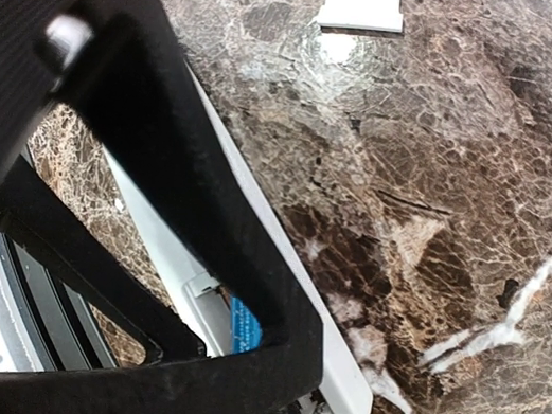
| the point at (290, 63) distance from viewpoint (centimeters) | 11.0 |
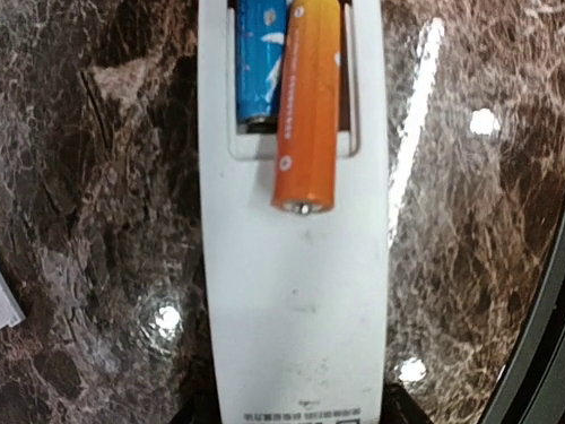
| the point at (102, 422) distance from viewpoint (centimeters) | 9.7 |
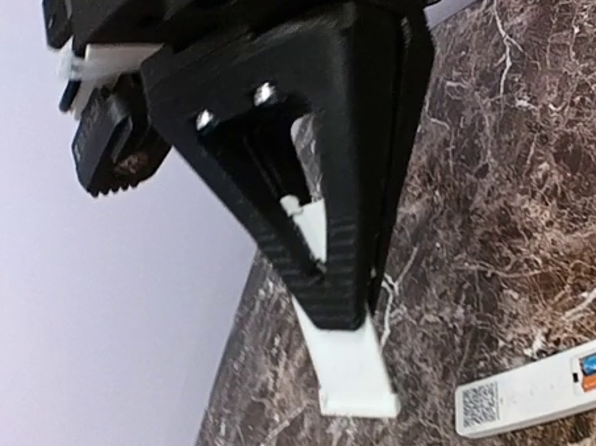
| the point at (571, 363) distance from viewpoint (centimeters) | 21.9 |
